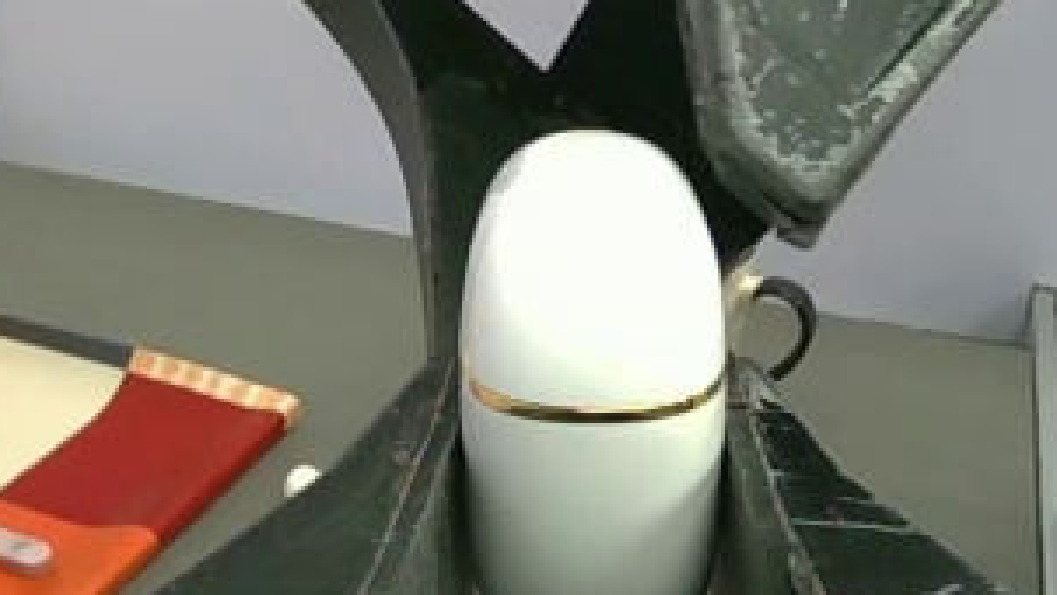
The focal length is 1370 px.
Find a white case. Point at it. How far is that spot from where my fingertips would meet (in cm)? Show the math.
Where the fingertips would meet: at (593, 395), depth ≈ 14.9 cm
White case: at (593, 390), depth ≈ 10.6 cm
Forward = object depth - fingertip depth = 10.6 - 14.9 = -4.3 cm
Right of the fingertips ≈ 0.0 cm
Down from the fingertips ≈ -0.6 cm
Distance = √(forward² + right² + down²) = √((-4.3)² + 0.0² + (-0.6)²) = 4.3 cm
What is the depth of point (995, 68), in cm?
75.6
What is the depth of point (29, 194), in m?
0.834
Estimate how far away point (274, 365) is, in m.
0.671
